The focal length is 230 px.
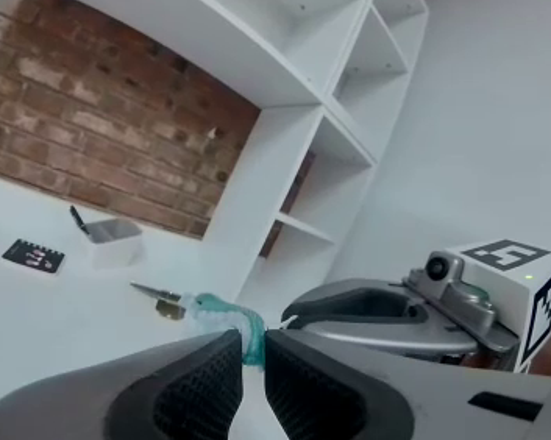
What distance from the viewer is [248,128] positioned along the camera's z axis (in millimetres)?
733

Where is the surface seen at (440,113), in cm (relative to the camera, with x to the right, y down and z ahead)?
(61.8, -38.7, 74.9)

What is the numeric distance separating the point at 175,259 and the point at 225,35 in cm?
55.8

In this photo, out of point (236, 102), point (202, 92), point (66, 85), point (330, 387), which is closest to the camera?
point (330, 387)

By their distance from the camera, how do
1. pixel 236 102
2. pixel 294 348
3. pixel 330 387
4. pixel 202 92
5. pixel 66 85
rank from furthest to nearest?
1. pixel 236 102
2. pixel 202 92
3. pixel 66 85
4. pixel 294 348
5. pixel 330 387

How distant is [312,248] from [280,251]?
13.4cm

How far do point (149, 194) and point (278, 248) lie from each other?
18.07 inches

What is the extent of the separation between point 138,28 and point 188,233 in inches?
23.03

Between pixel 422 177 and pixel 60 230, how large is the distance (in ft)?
3.47

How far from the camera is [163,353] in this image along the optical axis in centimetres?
7.6

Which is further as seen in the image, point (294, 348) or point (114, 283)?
point (114, 283)

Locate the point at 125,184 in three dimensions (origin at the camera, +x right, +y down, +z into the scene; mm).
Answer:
(-401, -95, 556)

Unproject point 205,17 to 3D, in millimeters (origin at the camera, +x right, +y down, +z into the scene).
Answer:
(-106, -333, 303)

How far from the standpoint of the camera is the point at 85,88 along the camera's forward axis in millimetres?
411

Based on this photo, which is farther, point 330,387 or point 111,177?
point 111,177

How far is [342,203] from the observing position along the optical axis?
27.28 inches

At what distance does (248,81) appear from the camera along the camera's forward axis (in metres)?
0.50

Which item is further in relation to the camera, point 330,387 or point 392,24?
point 392,24

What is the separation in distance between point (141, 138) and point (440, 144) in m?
0.96

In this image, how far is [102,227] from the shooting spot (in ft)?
1.46

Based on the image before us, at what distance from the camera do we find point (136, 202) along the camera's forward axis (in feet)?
1.94

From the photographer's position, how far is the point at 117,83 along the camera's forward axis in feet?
1.50

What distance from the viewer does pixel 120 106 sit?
0.48 metres
